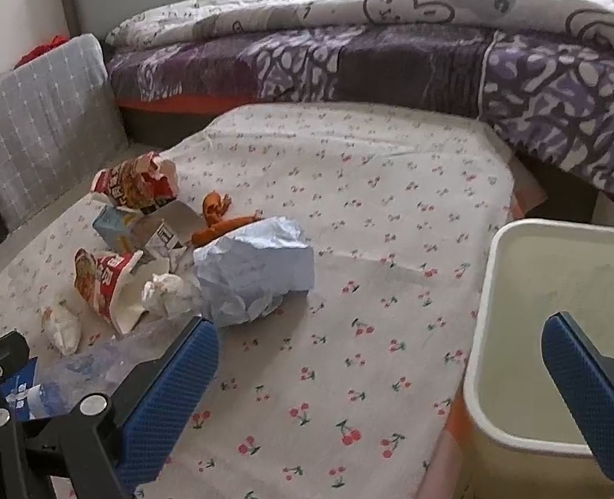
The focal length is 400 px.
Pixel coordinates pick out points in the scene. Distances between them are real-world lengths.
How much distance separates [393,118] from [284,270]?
0.36 meters

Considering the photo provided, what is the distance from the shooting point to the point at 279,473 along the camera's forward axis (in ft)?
0.73

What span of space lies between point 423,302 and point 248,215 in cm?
22.7

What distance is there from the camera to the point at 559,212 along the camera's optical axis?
61.2 cm

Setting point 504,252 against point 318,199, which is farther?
point 318,199

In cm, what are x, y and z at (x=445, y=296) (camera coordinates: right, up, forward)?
(10.5, -3.8, 29.2)

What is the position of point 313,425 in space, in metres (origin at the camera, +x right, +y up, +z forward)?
(0.001, -0.115, 0.243)

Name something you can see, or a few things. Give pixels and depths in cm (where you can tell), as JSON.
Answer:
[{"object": "orange peel", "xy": [219, 227]}, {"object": "cherry-print tablecloth", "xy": [324, 363], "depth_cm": 27.8}, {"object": "white bin", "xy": [539, 385], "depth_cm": 39.5}, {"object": "red noodle cup", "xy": [134, 183], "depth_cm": 37.7}, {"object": "crumpled blue paper", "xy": [254, 272], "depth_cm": 29.3}, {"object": "purple quilt", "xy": [421, 60], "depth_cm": 57.0}]

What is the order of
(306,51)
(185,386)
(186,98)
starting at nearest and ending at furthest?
1. (185,386)
2. (306,51)
3. (186,98)

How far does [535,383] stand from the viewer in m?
0.40

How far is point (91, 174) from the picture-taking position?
4.659ft

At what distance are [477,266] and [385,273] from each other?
0.08 m

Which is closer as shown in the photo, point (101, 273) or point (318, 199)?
point (101, 273)

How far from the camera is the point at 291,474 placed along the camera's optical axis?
0.719ft

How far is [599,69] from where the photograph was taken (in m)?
0.41

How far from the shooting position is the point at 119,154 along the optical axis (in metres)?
1.49

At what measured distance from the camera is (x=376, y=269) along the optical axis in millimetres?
333

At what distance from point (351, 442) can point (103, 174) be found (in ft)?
1.19
